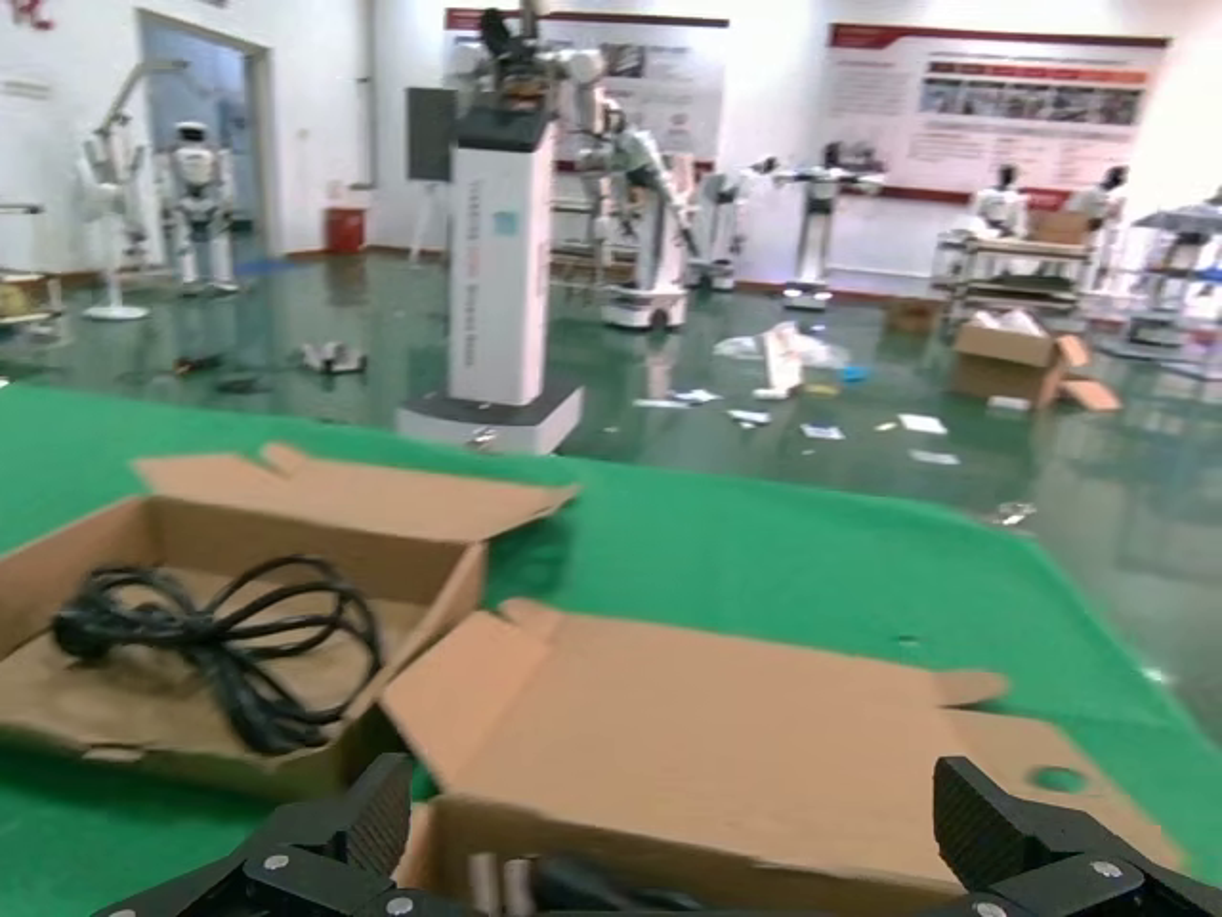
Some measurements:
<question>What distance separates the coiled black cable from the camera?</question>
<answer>0.404 metres</answer>
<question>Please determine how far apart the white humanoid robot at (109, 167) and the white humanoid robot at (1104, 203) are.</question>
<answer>7.042 metres</answer>
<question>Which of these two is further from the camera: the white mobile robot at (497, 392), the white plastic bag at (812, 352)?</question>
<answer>The white plastic bag</answer>
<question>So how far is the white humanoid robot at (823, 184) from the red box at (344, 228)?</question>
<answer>4.348 metres</answer>
